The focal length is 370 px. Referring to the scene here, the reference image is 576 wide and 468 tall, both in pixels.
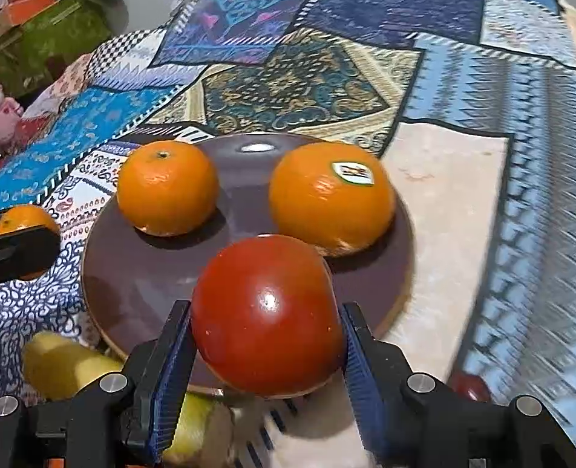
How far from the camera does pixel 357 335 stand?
9.8 cm

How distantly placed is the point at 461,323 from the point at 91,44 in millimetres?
1684

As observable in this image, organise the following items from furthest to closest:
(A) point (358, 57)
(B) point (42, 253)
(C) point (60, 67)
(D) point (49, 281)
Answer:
(C) point (60, 67), (A) point (358, 57), (D) point (49, 281), (B) point (42, 253)

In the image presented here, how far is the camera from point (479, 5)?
0.34m

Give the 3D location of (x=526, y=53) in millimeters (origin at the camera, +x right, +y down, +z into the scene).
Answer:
(246, -179, 290)

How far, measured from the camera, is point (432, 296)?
0.611ft

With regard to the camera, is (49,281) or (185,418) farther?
(49,281)

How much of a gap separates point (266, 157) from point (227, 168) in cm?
2.9

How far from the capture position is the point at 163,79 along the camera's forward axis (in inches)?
16.52

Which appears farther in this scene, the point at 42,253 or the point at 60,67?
the point at 60,67

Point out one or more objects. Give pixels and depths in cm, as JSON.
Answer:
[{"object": "red tomato", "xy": [265, 314], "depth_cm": 9.0}]

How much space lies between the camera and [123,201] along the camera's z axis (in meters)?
0.21

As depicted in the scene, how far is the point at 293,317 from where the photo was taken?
9.0cm

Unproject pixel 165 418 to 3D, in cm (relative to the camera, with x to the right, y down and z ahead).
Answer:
(-2.7, 4.2, 7.4)

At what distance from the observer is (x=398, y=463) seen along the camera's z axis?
65 mm

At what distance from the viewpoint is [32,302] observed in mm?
206

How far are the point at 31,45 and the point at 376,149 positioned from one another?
1.42 metres

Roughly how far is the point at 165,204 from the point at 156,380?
14.0cm
